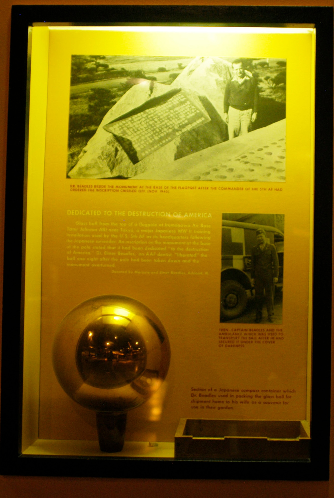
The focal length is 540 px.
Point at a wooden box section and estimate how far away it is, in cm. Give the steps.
Position in the image: (242, 439)
Edges: (175, 439), (309, 440)
Apparent span = √((309 − 175)² + (440 − 439)²) = 134 px
Actual span ≈ 30.0 cm
Depth = focal length × actual span / apparent span = 540 × 30.0 / 134 = 120.9 cm
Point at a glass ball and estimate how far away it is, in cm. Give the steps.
Position in the image: (110, 354)
Edges: (68, 394), (153, 313)
Apparent span = √((153 − 68)² + (394 − 313)²) = 117 px
Actual span ≈ 24.9 cm
Depth = focal length × actual span / apparent span = 540 × 24.9 / 117 = 114.9 cm
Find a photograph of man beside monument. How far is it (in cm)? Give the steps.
Position in the image: (177, 118)
Edges: (70, 116), (285, 121)
Apparent span = √((285 − 70)² + (121 − 116)²) = 215 px
Actual span ≈ 52.1 cm
Depth = focal length × actual span / apparent span = 540 × 52.1 / 215 = 130.9 cm
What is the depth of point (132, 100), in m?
1.322
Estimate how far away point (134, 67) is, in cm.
132.1
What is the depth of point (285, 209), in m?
1.295
